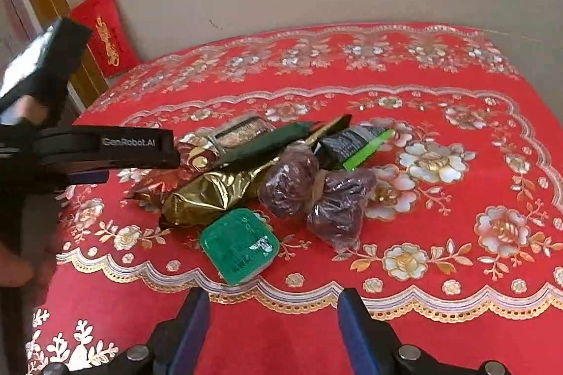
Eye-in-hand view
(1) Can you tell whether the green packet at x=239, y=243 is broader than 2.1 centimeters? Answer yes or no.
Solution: Yes.
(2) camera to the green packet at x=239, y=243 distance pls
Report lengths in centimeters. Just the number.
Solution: 20.1
